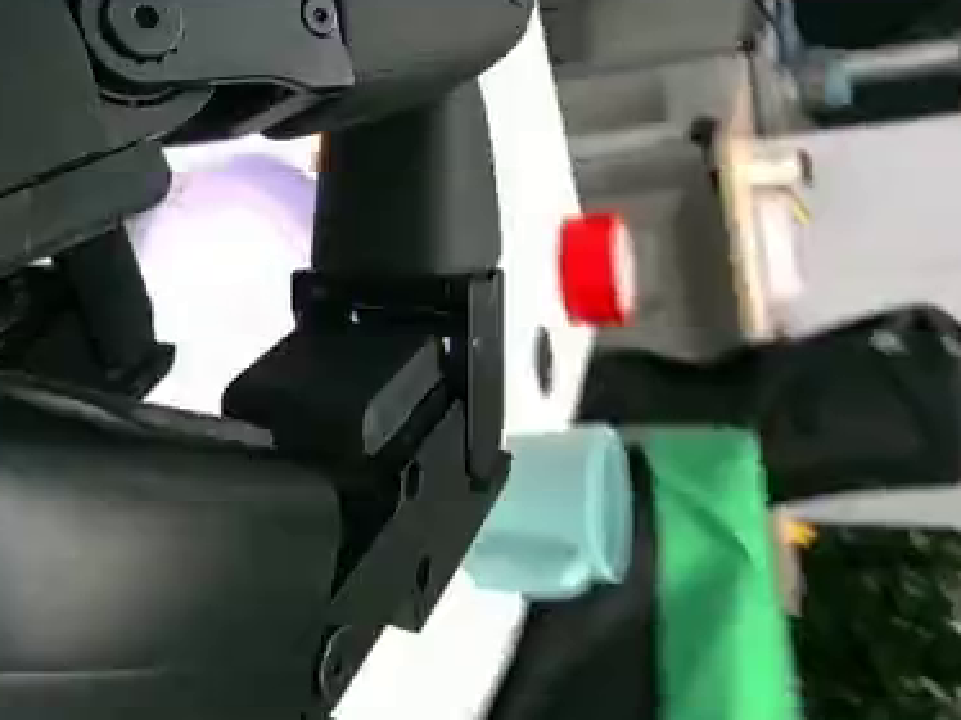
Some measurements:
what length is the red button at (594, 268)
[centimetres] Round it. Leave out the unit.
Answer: 9
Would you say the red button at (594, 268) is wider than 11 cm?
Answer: no
